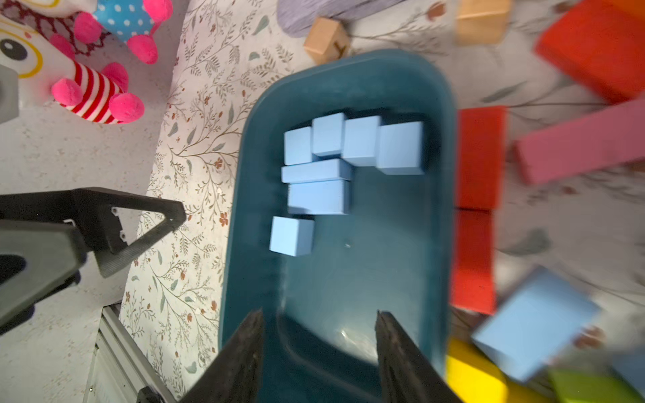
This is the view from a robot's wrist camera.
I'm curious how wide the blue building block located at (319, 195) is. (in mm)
28 mm or so.
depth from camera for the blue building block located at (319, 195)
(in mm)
I'd estimate 206 mm.
